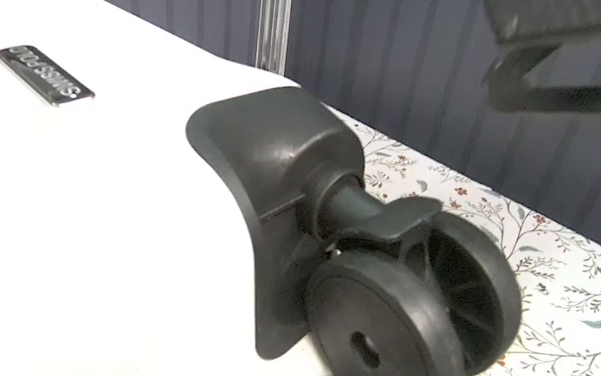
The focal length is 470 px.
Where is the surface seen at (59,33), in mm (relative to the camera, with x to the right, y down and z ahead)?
(-104, -60, 214)

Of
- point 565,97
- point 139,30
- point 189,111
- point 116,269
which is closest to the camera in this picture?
point 116,269

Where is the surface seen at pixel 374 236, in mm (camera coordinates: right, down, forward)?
(22, 14, 140)

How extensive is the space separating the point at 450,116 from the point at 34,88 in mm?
630

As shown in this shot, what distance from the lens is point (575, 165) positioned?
0.611 meters

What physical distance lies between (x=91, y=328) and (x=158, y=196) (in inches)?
1.56

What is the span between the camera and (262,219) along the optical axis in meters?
0.143

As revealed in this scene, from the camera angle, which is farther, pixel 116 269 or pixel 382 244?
pixel 382 244

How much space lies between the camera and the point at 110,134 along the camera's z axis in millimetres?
150

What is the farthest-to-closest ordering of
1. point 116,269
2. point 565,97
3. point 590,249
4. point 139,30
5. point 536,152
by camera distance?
point 536,152
point 590,249
point 139,30
point 565,97
point 116,269

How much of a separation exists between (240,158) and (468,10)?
59.7cm

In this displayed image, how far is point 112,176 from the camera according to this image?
13.3cm

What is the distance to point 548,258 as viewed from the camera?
51.2 centimetres

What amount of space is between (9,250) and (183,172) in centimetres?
5.0

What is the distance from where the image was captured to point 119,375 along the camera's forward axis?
10.9cm

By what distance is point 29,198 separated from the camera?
0.121 m

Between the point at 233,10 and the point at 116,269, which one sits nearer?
the point at 116,269

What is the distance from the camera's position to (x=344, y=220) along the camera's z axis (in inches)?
5.91

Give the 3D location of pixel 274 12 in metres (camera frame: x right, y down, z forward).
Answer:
(-0.046, -0.276, 0.872)

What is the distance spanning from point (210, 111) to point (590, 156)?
58.5 cm

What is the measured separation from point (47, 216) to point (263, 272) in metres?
0.060

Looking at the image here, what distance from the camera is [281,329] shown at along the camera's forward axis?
0.148m

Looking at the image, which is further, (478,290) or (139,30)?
(139,30)
